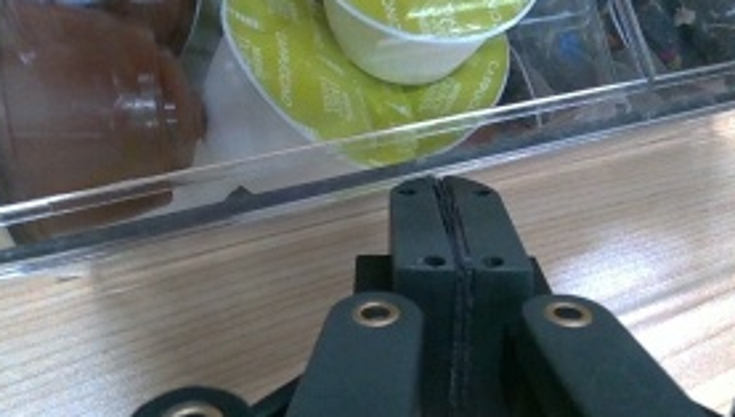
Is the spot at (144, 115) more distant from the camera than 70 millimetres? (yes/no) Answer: yes
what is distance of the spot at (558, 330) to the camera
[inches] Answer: around 2.9 inches
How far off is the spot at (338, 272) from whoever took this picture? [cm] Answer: around 18.3 centimetres
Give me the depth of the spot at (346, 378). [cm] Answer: around 6.5 centimetres
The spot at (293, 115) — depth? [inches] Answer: around 4.3 inches
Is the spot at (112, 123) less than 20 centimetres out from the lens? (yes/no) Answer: yes
